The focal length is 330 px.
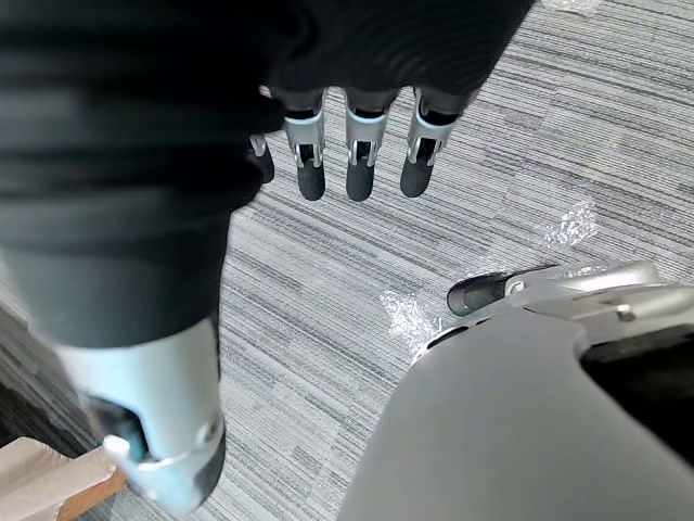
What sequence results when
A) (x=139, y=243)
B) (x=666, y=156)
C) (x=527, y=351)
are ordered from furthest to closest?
(x=666, y=156) > (x=527, y=351) > (x=139, y=243)

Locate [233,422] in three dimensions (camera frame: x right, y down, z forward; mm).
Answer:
(-218, 312, 685)

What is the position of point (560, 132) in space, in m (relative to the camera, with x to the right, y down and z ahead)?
(0.341, -0.216, 0.503)

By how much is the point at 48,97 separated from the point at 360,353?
0.594 metres

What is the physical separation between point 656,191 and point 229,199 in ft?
2.118

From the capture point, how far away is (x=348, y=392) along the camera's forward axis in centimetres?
61.2

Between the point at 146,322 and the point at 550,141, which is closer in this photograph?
the point at 146,322

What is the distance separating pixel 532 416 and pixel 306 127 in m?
0.138

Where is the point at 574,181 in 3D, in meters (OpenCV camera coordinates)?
(0.363, -0.141, 0.503)

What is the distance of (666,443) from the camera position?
0.297ft

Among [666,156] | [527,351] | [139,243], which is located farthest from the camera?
[666,156]

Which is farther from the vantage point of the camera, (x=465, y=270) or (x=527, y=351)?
(x=465, y=270)

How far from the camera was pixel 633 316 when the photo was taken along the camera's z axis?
0.428 feet

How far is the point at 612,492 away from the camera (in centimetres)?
7.9

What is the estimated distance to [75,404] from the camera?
0.844m

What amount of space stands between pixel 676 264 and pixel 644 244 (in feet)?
0.159

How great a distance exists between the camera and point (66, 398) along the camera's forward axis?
0.855 metres

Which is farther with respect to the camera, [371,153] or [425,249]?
[425,249]

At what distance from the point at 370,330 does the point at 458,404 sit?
18.38 inches

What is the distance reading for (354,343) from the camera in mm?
608

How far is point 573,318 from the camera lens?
14.6cm

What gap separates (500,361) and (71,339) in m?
0.144

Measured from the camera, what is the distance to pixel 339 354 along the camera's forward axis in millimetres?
617
